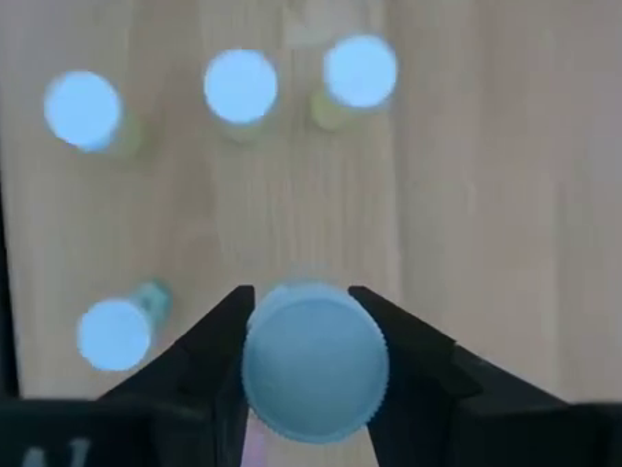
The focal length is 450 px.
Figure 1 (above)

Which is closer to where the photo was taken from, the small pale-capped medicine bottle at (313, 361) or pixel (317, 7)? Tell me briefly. Closer: the small pale-capped medicine bottle at (313, 361)
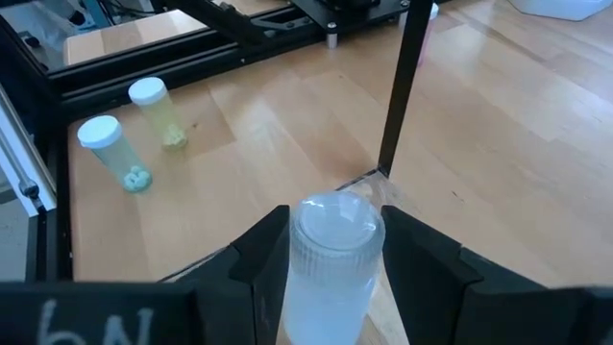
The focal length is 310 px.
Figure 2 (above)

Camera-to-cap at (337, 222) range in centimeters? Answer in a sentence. The depth is 10.7 centimetres.
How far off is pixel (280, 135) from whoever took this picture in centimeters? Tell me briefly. 29.0 centimetres.
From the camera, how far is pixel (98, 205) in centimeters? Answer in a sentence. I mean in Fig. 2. I'd say 25.0 centimetres.
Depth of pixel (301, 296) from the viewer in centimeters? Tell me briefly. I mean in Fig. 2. Looks like 11.6 centimetres.
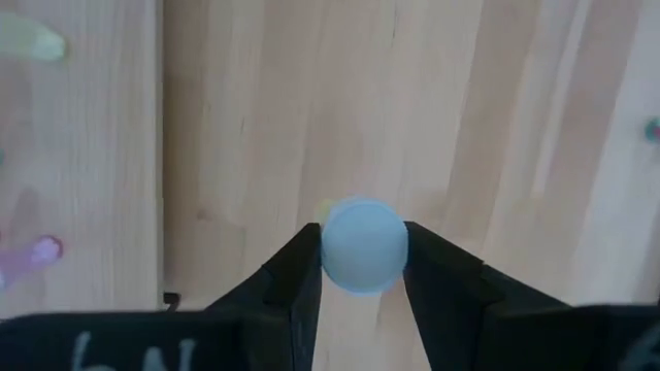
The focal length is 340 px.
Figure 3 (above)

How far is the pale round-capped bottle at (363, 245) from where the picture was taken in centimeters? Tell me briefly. About 9.0 centimetres from the camera.
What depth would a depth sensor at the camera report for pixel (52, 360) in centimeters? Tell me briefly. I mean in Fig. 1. Roughly 20.8 centimetres from the viewpoint.
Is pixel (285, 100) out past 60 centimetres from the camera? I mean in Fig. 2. No
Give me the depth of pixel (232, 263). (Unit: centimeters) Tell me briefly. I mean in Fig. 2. 6.7 centimetres or so.
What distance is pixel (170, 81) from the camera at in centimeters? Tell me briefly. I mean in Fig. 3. Close to 29.6 centimetres.
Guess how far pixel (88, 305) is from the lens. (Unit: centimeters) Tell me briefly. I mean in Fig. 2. 3.4 centimetres.
